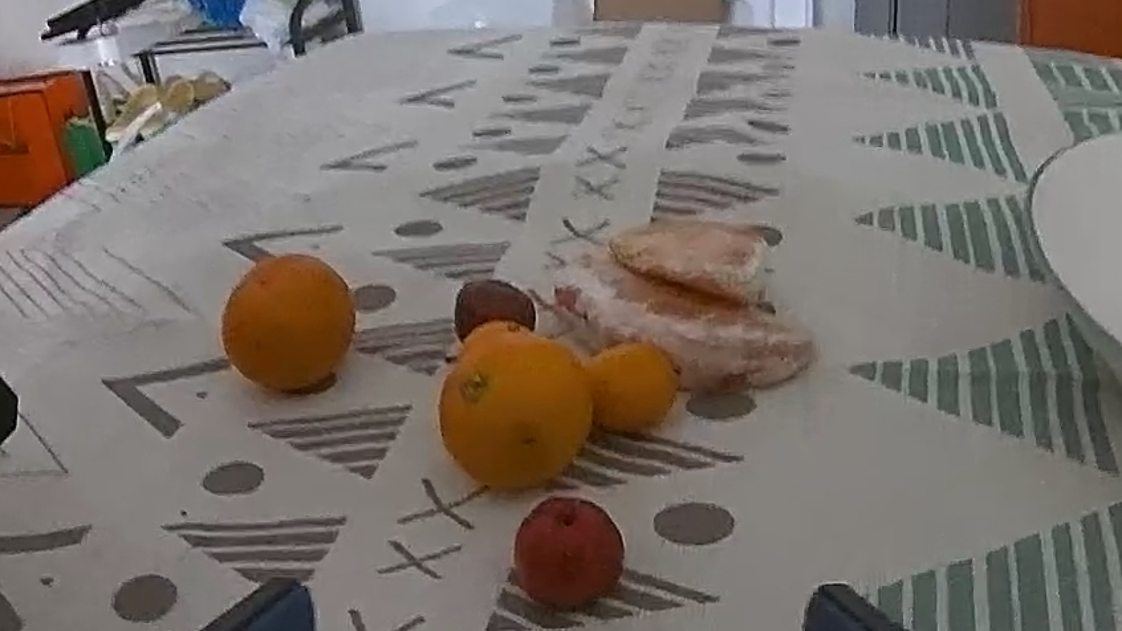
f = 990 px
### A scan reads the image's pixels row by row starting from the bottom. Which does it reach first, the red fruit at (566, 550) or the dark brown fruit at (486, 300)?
the red fruit

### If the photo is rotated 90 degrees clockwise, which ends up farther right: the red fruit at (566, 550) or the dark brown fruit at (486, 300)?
the dark brown fruit

